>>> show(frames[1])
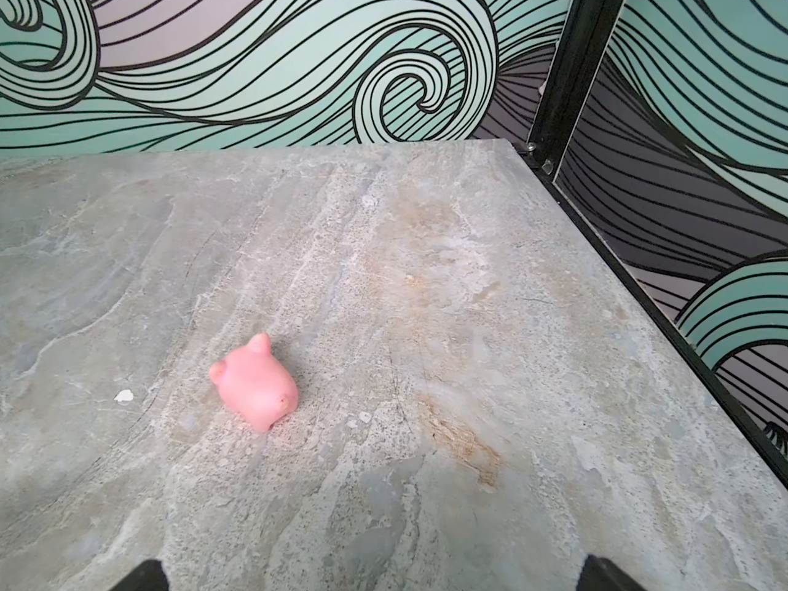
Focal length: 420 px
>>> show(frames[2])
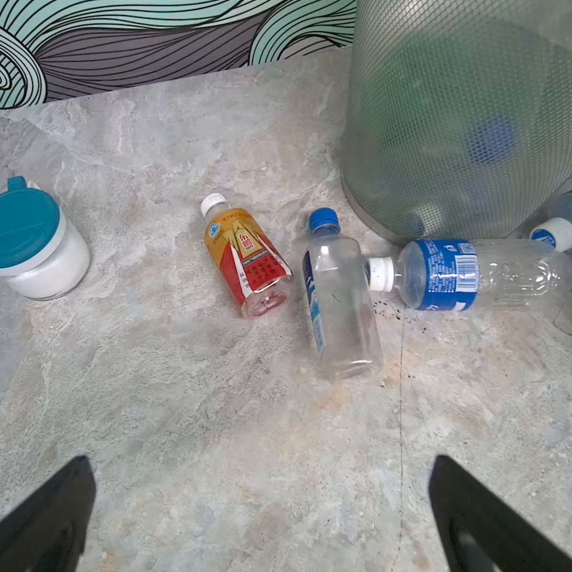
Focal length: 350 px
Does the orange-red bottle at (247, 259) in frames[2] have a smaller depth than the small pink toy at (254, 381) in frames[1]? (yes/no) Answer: No
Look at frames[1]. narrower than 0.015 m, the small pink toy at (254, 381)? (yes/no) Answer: No
